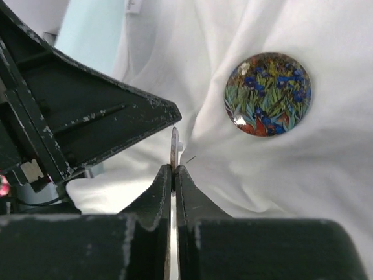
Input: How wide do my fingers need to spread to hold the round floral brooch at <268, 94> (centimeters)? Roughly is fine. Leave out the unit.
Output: 4
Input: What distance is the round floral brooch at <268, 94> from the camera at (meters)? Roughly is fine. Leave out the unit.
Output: 0.13
